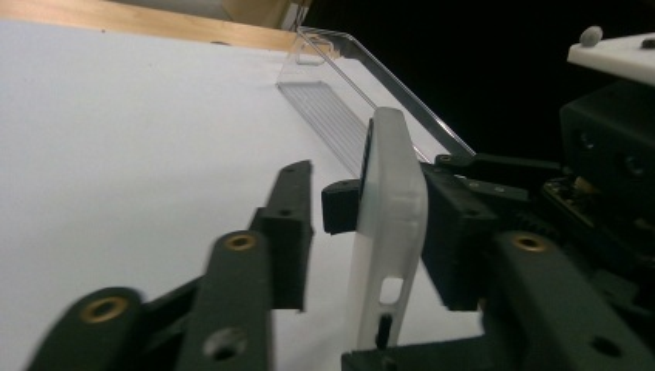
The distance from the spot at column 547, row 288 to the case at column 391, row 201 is 3.5 cm.
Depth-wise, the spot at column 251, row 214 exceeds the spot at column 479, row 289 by 17.3 cm.
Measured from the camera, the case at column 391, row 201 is 8.0 cm away.
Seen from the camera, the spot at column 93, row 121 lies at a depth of 24.7 cm.
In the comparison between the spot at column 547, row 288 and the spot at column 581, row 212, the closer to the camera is the spot at column 547, row 288.
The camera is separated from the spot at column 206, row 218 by 23.6 cm.
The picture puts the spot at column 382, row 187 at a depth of 8.3 cm.
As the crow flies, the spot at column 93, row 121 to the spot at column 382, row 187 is 25.3 cm.
